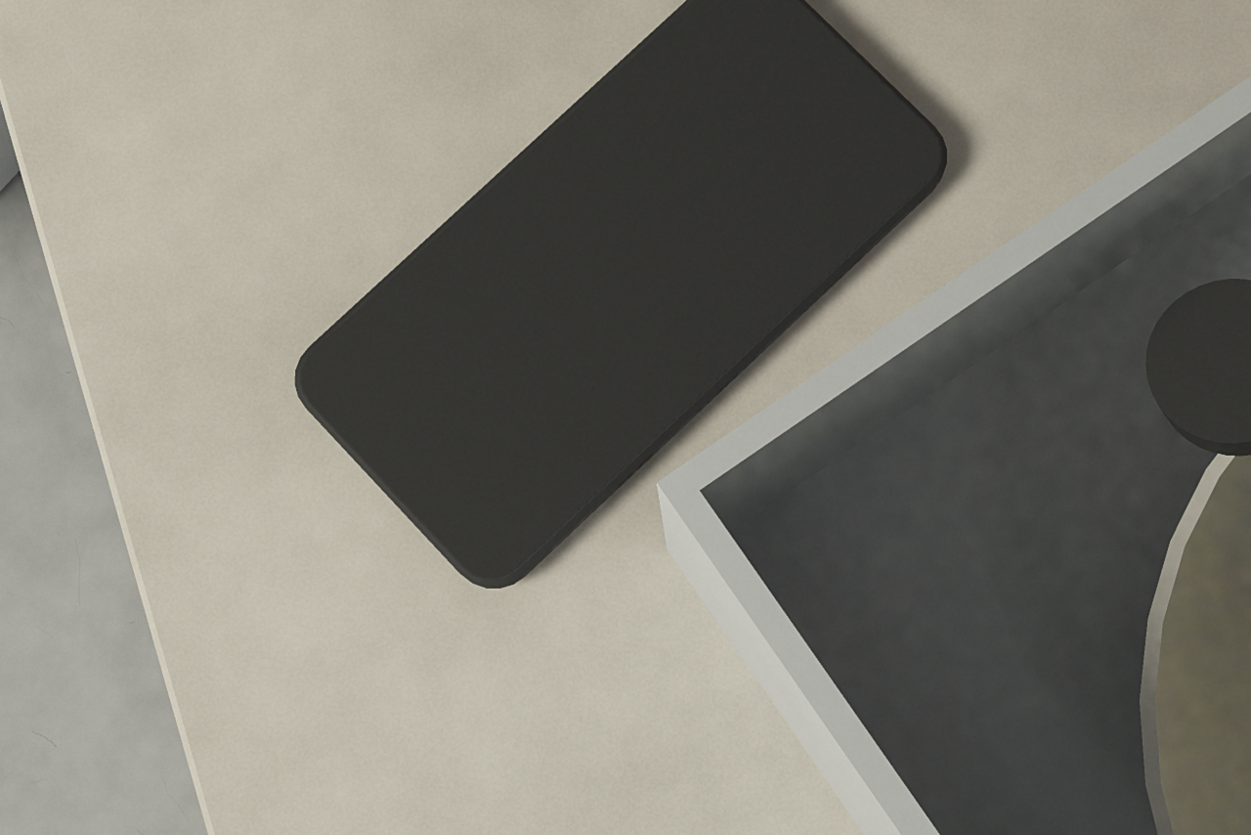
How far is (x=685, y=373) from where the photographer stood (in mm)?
451

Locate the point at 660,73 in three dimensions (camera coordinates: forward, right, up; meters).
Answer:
(0.464, 0.009, 0.084)

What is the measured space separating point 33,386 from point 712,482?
115.3 centimetres

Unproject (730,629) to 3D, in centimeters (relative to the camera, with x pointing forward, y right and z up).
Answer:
(41.4, 2.3, -4.6)

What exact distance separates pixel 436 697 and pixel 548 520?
0.164ft

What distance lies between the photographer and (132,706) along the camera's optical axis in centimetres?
135.5

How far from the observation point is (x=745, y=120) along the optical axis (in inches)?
18.16

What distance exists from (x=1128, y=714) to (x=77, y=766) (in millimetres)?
1057

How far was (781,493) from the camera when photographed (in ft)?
1.448

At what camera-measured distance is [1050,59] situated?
0.470 m

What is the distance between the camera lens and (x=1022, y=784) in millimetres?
438

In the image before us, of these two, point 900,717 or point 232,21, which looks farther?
point 232,21

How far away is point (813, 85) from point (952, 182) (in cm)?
4.2

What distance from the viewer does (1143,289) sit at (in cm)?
45.6

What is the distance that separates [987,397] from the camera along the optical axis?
0.453 metres

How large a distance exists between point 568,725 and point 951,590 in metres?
0.096

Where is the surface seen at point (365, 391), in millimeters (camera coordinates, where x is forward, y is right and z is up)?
(454, -62, 6)

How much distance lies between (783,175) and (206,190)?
143 millimetres

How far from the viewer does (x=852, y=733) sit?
32.6 centimetres

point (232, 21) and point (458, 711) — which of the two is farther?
point (232, 21)

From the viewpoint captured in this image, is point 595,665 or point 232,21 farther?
point 232,21
